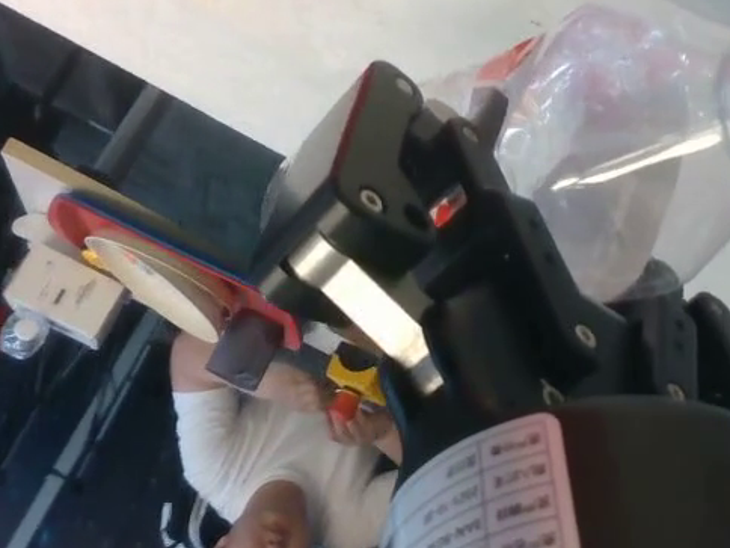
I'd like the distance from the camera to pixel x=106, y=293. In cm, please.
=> 144.1cm
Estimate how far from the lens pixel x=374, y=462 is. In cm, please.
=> 186.6cm
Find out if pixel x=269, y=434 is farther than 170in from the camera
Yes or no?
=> no
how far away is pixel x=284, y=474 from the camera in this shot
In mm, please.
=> 1856mm
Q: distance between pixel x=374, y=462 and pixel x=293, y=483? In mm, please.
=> 168mm
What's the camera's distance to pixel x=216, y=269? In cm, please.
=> 121.4cm
